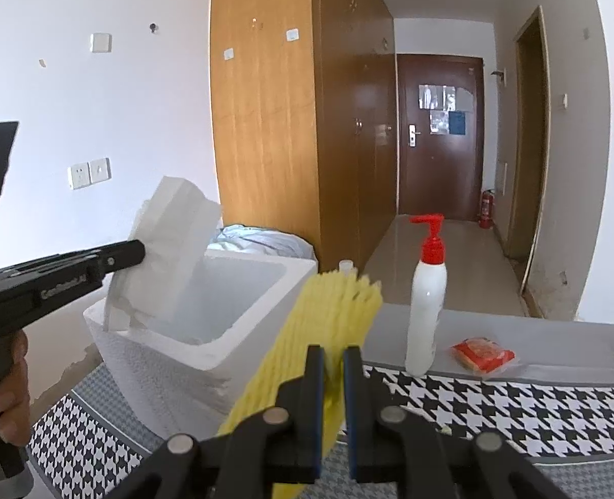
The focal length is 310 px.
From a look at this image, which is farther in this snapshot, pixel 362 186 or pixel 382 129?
pixel 382 129

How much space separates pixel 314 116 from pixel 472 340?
3.961 ft

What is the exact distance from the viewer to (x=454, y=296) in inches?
76.10

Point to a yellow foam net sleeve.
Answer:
(322,335)

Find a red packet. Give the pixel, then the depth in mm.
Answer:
[485, 353], 341 mm

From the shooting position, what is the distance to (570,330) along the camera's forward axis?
14.69 inches

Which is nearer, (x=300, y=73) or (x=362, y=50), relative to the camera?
(x=300, y=73)

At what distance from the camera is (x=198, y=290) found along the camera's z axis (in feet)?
1.209

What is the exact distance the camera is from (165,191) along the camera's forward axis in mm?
239

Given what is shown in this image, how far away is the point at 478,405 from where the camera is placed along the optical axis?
0.955ft

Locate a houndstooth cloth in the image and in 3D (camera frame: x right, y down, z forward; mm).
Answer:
(510,416), at (231, 189, 262)

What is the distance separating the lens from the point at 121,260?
19.0 centimetres

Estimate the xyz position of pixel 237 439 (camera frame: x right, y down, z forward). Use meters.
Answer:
(-0.017, 0.042, 0.060)

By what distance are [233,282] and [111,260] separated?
185 mm

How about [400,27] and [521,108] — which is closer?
[521,108]

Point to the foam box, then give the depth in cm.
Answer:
[230, 350], 18.9 cm

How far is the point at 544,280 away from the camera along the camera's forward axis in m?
1.463

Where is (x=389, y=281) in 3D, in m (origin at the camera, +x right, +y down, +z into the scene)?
(0.600, 0.228, 2.205)

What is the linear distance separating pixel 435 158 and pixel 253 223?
268.5 cm

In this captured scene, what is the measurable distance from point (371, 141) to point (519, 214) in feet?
4.718

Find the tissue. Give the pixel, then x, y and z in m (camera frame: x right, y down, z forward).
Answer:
(169, 243), at (-0.110, -0.006, 0.234)

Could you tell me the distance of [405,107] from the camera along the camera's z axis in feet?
10.947
